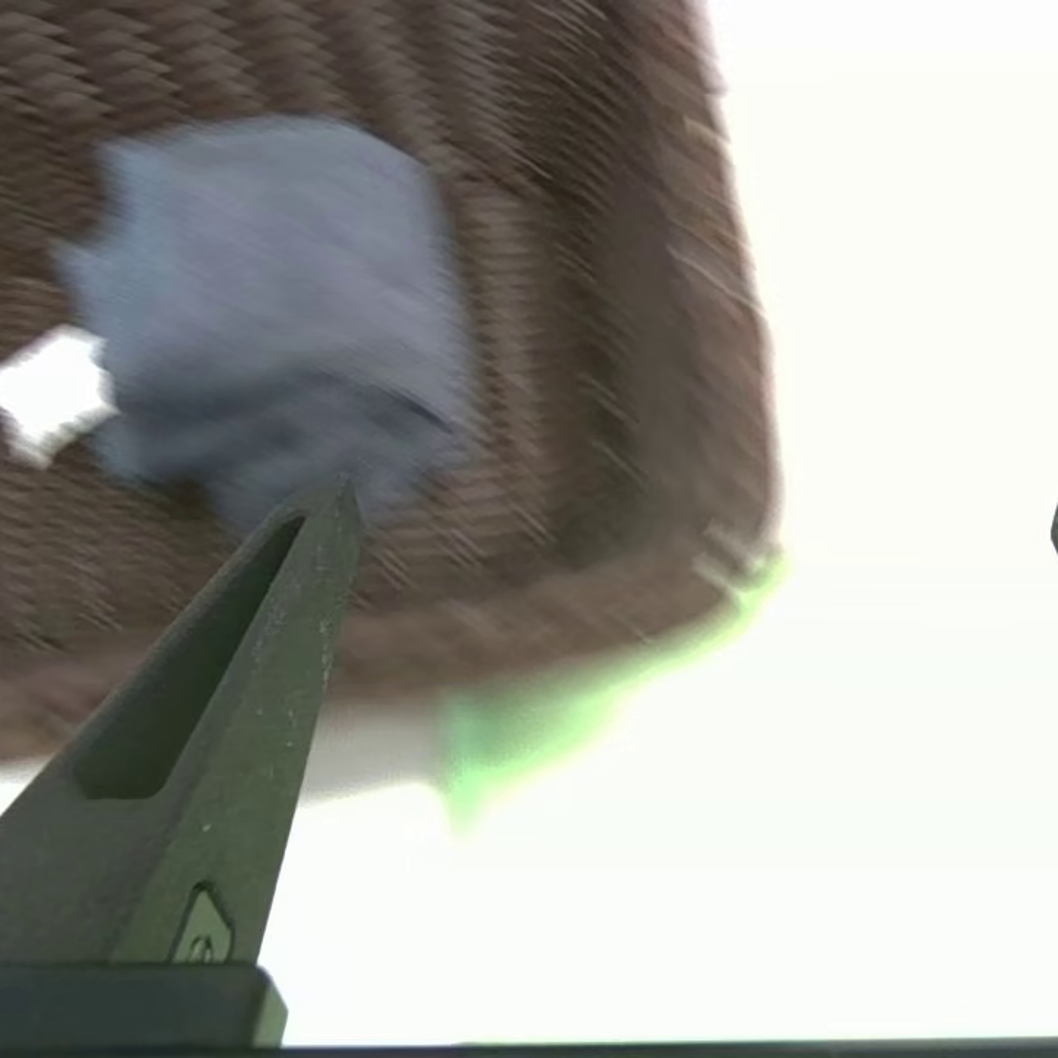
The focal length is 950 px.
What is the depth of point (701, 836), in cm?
25.9
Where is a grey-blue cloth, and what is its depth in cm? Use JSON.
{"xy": [263, 269], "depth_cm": 25.5}
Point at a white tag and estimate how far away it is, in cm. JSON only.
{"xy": [47, 387], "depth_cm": 26.2}
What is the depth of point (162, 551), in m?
0.28
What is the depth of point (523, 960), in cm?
25.3
